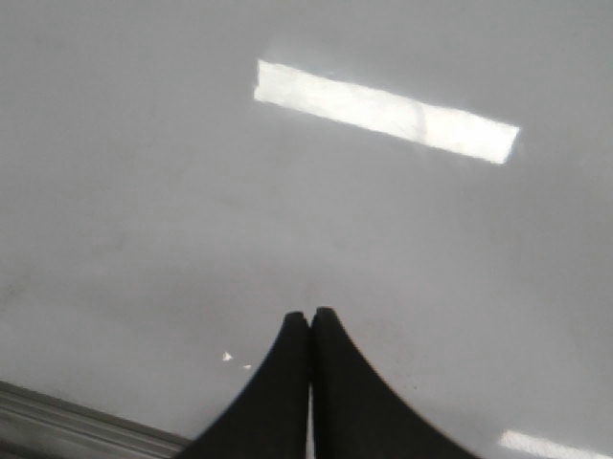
| hand lateral shift for the board located at 431,249 (cm; use signs: + is right) | +5.1 |
| the board located at 431,249 approach-axis distance ahead of gripper (cm) | 8.0 |
